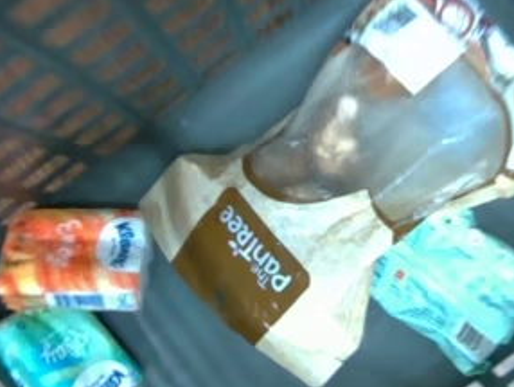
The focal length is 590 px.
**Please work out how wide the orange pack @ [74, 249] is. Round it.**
Approximately 7 centimetres.

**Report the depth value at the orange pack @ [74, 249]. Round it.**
Approximately 32 centimetres.

